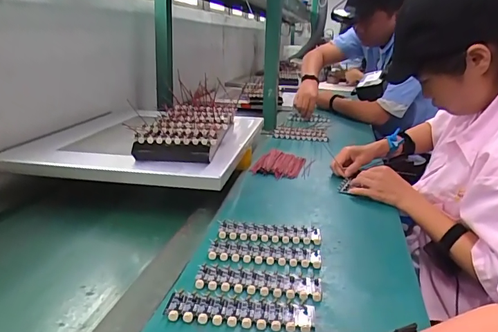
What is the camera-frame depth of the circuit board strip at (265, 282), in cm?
51.0
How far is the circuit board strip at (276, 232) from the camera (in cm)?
63.4
